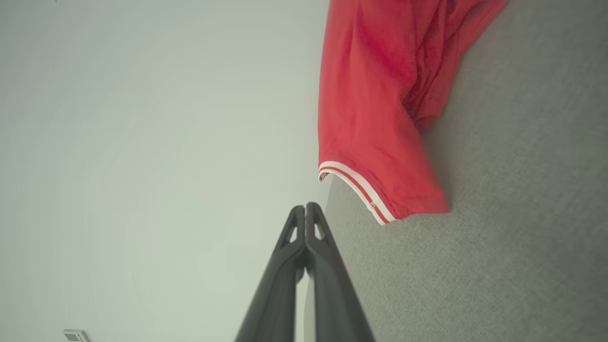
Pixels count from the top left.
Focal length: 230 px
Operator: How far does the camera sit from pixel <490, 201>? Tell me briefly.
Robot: Its depth is about 145 mm.
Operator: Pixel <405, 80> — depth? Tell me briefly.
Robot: 184 mm or so.
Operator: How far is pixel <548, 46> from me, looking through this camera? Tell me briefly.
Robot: 120 mm from the camera.
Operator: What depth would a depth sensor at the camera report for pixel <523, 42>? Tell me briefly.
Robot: That's 133 mm.
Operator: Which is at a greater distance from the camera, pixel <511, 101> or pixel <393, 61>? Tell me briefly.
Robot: I'd go with pixel <393, 61>.
